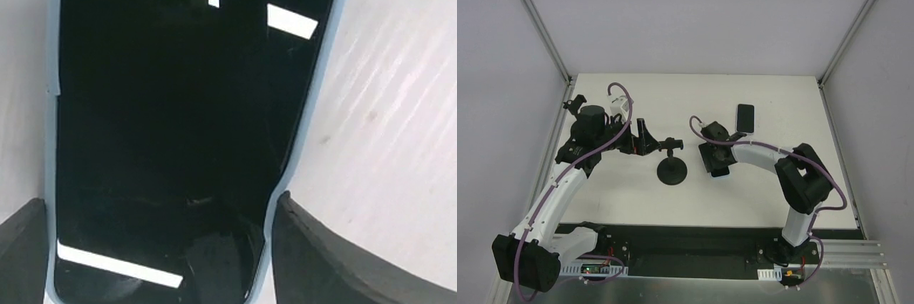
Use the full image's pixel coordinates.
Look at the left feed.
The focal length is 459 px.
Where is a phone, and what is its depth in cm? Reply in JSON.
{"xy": [166, 66], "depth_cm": 12.4}
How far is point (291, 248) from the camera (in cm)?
11.9
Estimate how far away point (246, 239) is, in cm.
15.2
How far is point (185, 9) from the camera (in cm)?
11.8
